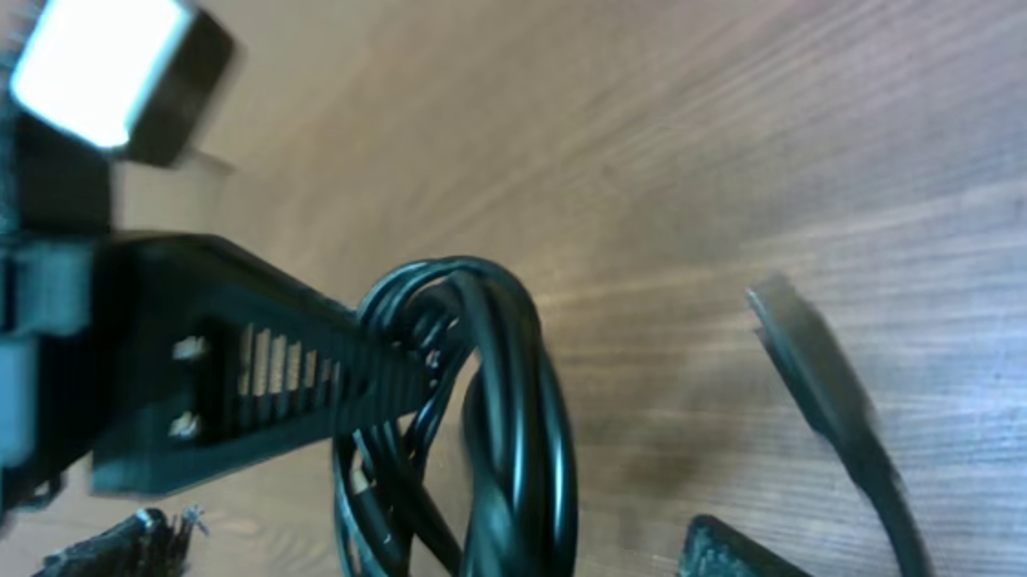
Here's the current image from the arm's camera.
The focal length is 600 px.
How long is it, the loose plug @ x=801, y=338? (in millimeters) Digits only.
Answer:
81
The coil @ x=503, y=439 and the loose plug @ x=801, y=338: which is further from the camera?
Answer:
loose plug
